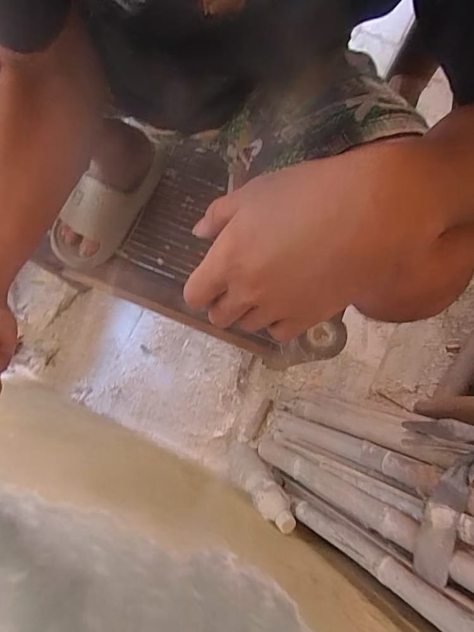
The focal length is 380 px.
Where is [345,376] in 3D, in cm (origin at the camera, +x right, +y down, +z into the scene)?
(26.7, 15.0, 92.9)

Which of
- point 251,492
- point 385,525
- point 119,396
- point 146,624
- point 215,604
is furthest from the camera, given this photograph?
point 119,396

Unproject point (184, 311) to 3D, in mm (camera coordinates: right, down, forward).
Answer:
(-87, -8, 621)

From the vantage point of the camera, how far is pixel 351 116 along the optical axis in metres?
0.327

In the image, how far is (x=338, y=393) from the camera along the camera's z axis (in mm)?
914

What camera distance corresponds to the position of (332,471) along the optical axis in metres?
0.719

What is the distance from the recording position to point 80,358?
3.027ft

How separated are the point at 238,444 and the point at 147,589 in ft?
1.810

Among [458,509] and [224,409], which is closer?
[458,509]

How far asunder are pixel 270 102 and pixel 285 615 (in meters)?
0.544

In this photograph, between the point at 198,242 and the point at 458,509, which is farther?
the point at 198,242

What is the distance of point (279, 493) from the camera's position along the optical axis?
27.61 inches

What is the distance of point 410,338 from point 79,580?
2.912 feet

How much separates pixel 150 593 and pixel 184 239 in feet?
1.610

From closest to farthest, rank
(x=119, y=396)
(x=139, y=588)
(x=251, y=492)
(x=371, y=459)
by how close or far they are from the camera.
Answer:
(x=139, y=588) < (x=371, y=459) < (x=251, y=492) < (x=119, y=396)

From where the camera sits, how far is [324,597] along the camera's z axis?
491mm

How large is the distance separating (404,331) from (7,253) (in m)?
0.901

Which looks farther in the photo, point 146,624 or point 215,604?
point 215,604

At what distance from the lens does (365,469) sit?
2.253 ft

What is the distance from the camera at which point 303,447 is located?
2.585ft

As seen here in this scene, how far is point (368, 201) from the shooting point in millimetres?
158

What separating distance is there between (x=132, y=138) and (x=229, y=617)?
642 mm

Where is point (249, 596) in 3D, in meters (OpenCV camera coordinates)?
(0.014, 0.306, 0.411)
